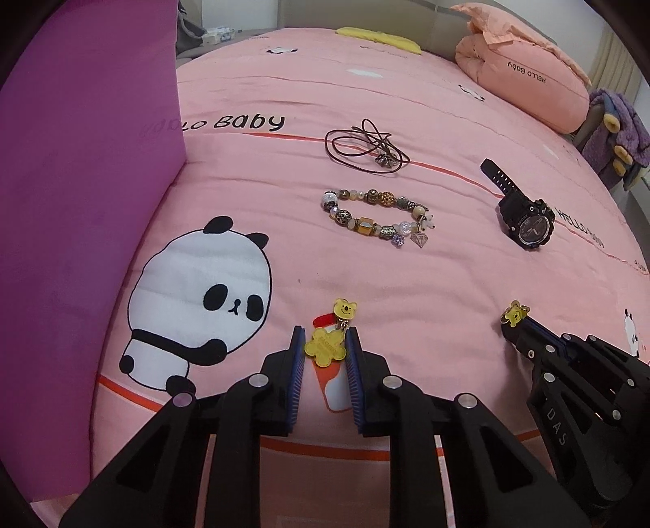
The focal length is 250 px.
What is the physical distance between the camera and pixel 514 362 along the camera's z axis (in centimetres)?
12.4

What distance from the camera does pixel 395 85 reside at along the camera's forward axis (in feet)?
1.270

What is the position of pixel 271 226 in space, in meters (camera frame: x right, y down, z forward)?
(-0.035, -0.030, 0.159)

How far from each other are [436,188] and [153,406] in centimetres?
26.7

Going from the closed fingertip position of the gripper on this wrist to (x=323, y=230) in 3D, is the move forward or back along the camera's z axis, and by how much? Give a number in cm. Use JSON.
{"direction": "forward", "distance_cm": 3.2}

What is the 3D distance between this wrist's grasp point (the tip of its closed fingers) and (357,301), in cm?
2.7

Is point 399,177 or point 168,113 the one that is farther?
point 399,177

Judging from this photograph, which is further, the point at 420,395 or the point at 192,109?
the point at 192,109

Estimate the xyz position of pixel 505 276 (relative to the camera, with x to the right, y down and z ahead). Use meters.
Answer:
(0.143, 0.003, 0.160)

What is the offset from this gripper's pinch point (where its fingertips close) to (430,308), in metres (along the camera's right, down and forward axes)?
(0.064, -0.013, 0.010)

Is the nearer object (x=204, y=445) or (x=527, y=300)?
(x=204, y=445)

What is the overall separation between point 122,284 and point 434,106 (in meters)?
0.508

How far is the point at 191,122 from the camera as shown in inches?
9.19

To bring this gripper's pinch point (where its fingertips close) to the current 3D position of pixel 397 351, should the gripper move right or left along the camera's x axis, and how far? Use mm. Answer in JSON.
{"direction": "right", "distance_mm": 39}

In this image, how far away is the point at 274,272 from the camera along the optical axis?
142 mm

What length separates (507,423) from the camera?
4.00 inches

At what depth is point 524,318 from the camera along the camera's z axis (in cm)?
12.0

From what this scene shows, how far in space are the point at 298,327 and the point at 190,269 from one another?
0.076 meters

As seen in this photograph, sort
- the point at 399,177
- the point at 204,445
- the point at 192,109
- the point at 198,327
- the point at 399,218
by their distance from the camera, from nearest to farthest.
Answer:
the point at 204,445
the point at 198,327
the point at 399,218
the point at 399,177
the point at 192,109

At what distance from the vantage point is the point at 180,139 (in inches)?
6.59

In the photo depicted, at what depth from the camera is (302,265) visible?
14.6 cm

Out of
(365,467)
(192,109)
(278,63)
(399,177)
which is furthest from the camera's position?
(278,63)

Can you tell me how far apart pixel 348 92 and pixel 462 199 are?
0.261 metres

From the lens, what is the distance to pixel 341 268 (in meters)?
0.148

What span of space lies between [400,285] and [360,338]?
0.042 meters

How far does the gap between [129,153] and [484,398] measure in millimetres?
260

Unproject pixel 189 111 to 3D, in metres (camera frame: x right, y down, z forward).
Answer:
(-0.187, -0.220, 0.251)
